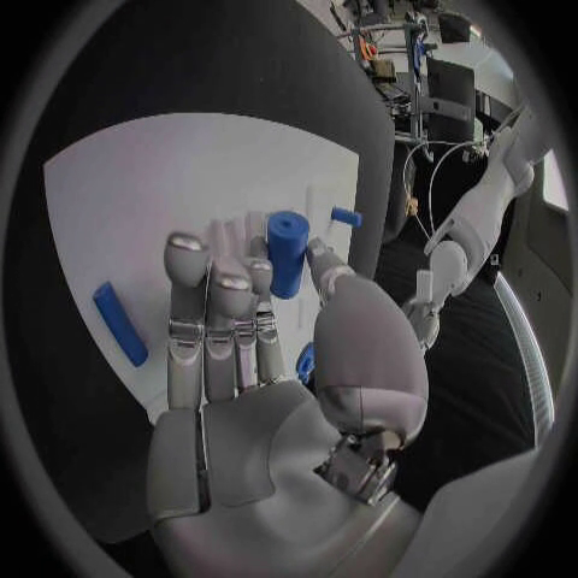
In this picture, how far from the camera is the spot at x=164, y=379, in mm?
116 mm
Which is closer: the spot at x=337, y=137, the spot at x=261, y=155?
the spot at x=261, y=155
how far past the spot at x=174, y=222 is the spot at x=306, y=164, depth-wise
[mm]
68 mm
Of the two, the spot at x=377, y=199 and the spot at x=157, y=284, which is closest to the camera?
the spot at x=157, y=284
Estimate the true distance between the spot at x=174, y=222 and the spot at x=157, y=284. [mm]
38 mm
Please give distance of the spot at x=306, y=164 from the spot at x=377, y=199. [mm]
363 mm
